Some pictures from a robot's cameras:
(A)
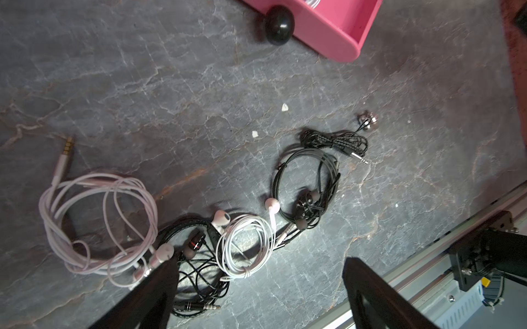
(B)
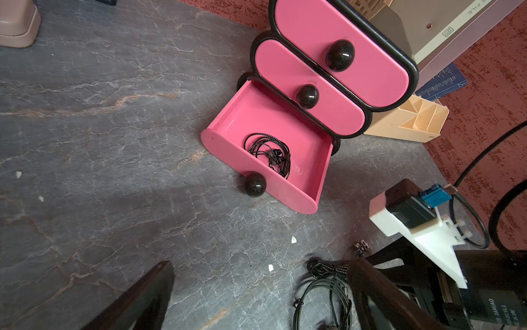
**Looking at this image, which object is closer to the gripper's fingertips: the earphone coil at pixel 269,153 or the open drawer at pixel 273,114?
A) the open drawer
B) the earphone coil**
B) the earphone coil

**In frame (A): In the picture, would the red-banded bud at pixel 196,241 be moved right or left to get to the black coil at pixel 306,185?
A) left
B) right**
B) right

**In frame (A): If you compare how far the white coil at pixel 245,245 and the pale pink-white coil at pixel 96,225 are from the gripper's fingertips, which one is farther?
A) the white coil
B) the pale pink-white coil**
B) the pale pink-white coil

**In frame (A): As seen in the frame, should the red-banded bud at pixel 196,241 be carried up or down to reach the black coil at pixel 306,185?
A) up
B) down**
A) up

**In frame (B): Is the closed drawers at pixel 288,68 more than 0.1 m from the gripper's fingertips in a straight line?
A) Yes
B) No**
A) Yes

